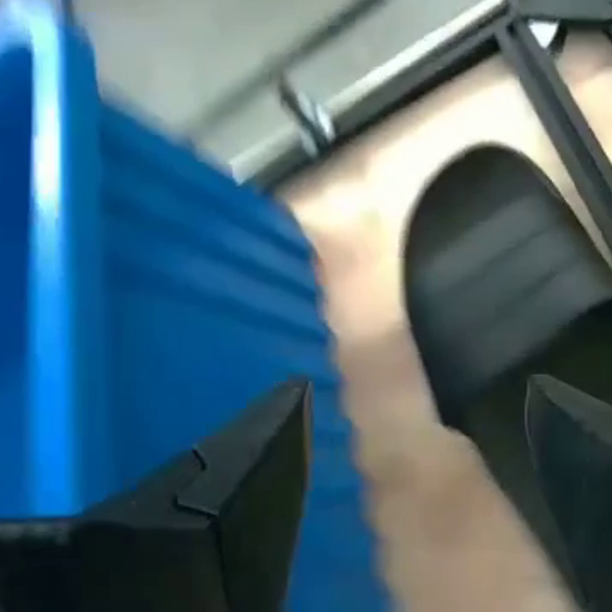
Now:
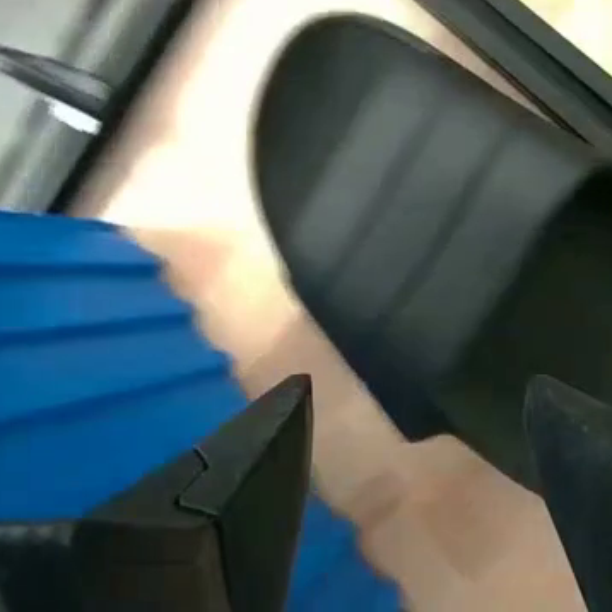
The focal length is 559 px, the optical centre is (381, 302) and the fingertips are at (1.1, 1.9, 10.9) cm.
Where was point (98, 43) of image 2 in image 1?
[339, 102]
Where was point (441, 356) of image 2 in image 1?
[482, 379]
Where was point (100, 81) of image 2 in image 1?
[330, 126]
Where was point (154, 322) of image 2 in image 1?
[293, 293]
